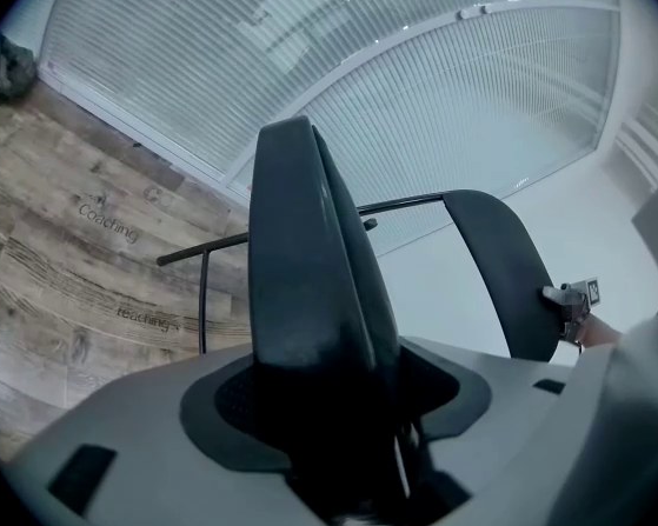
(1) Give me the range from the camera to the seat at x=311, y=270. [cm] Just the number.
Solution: 9.1
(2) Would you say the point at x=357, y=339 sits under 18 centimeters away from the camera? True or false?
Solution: true
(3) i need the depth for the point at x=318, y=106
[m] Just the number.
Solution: 0.463
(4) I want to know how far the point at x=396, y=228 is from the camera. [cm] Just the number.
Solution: 108.6
